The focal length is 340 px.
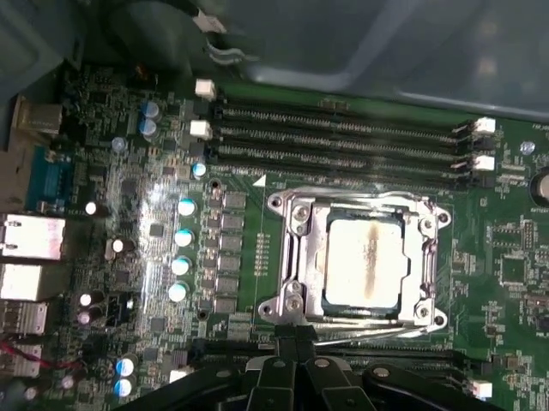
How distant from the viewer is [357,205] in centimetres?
18.2

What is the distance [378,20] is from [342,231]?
0.318 feet

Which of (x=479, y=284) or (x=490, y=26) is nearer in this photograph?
(x=490, y=26)

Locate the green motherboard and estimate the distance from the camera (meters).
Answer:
(154,222), 0.173 meters

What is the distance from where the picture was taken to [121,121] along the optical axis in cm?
17.5

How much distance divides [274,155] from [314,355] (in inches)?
4.02

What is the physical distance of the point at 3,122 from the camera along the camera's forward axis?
0.14m

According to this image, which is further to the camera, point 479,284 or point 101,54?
point 479,284

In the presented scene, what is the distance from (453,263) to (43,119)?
218 mm

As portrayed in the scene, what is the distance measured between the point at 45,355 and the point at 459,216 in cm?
22.3

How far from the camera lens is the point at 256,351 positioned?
170 millimetres

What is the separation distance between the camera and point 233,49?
0.528 feet

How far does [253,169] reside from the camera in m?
0.18

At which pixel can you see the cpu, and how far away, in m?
(364, 261), 0.176 m

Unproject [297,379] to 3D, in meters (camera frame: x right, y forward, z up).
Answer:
(0.008, 0.116, -0.059)

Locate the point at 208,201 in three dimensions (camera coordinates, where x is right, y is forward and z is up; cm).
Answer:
(-3.5, 17.7, 0.4)

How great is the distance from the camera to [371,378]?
105 mm

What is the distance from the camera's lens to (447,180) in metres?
0.19

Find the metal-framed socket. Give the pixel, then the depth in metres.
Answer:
[292,214], 0.178 metres
